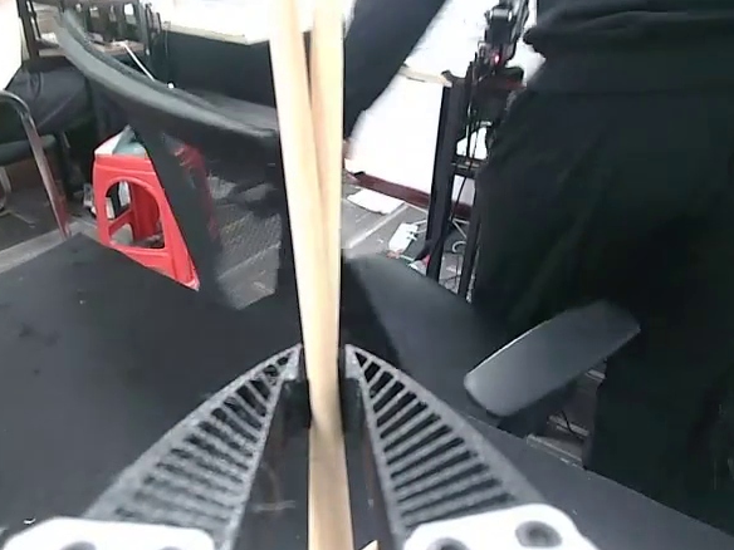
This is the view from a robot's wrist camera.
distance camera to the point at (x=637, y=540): 37 centimeters
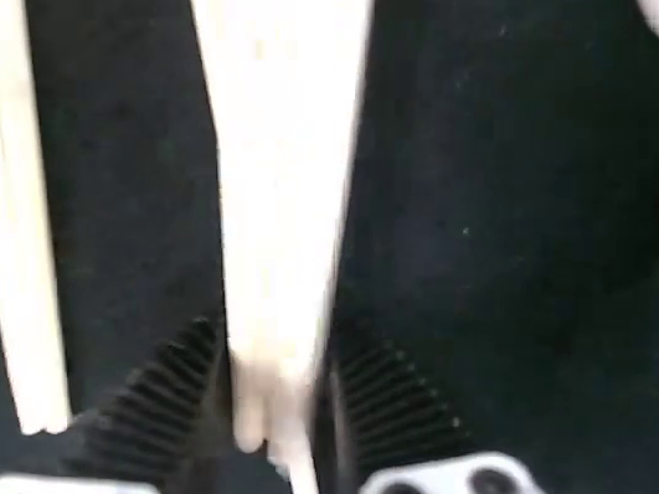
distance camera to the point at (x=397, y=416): 9 centimeters
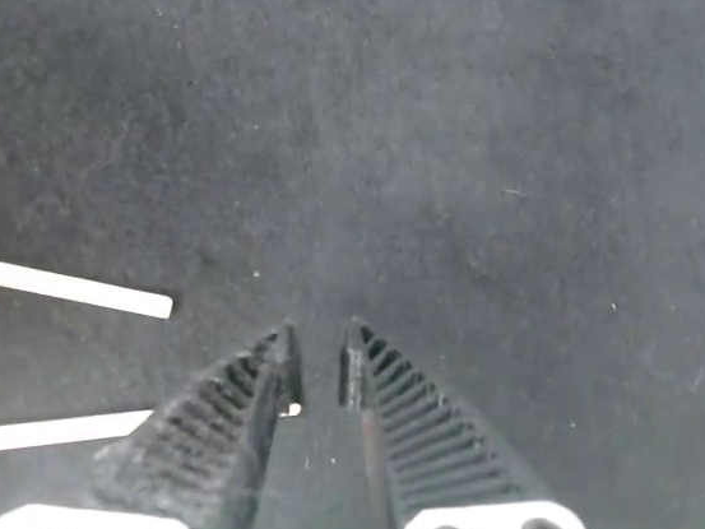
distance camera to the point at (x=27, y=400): 16 centimeters
